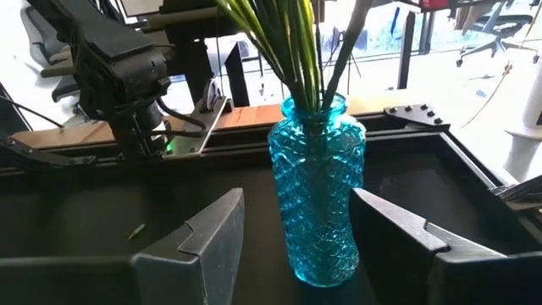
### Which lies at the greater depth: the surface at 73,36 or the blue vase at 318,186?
the surface at 73,36

